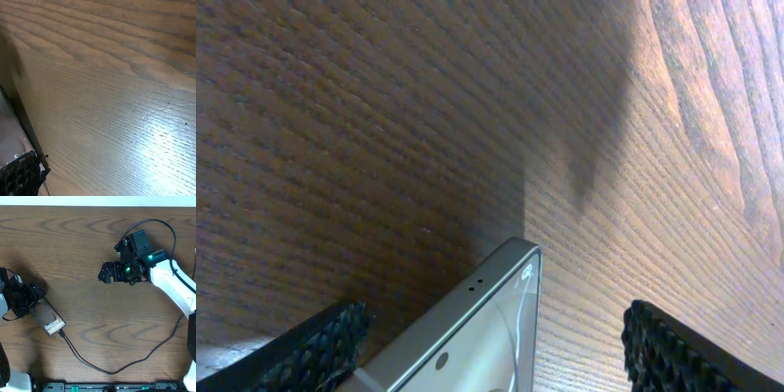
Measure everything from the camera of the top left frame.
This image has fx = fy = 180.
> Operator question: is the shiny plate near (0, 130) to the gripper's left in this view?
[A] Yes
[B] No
A
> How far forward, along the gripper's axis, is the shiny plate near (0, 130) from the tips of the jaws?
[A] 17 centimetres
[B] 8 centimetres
A
